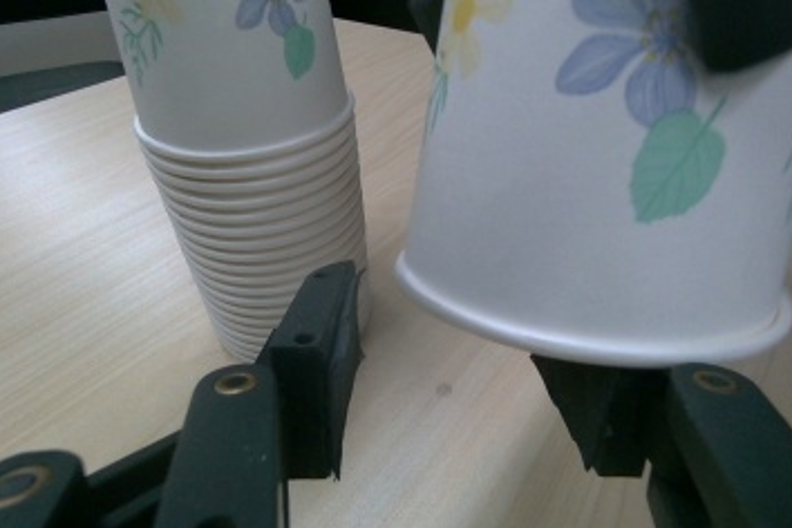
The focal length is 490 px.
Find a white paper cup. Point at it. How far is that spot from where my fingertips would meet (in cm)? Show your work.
Where the fingertips would meet: pixel (442, 300), depth ~ 11.4 cm
White paper cup: pixel (231, 61), depth ~ 12.7 cm
Forward = object depth - fingertip depth = 12.7 - 11.4 = 1.3 cm
Right of the fingertips ~ -5.4 cm
Down from the fingertips ~ -6.2 cm
Distance = sqrt(forward**2 + right**2 + down**2) = sqrt(1.3**2 + (-5.4)**2 + (-6.2)**2) = 8.3 cm
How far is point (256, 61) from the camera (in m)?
0.129
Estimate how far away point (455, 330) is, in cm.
22.2
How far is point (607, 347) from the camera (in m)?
0.073
